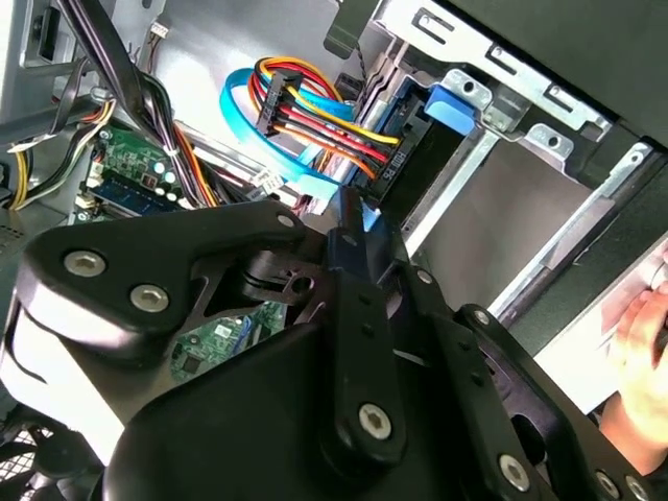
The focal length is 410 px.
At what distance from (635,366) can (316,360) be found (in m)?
0.377

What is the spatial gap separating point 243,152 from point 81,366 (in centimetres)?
26.1

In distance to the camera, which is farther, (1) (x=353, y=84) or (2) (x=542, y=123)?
(1) (x=353, y=84)

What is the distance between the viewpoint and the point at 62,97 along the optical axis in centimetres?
21.5

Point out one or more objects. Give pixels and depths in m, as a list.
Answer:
- disk (424, 146): 0.150 m

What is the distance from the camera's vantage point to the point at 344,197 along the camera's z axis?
137mm

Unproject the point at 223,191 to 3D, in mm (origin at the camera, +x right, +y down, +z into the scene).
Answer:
(-67, -35, 252)

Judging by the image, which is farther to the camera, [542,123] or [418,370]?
[542,123]

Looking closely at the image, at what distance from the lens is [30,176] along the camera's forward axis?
0.308 meters

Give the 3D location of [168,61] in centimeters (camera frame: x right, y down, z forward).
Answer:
(-11.3, -12.8, 28.1)

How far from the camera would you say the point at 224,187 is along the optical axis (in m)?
0.255

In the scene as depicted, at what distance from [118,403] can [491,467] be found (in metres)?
0.058

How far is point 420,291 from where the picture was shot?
0.376 feet

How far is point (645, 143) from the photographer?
0.130 m

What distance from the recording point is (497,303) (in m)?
0.162

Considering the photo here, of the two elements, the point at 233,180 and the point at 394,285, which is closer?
the point at 394,285

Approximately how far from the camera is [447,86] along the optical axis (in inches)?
5.26

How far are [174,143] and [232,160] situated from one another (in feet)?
0.258
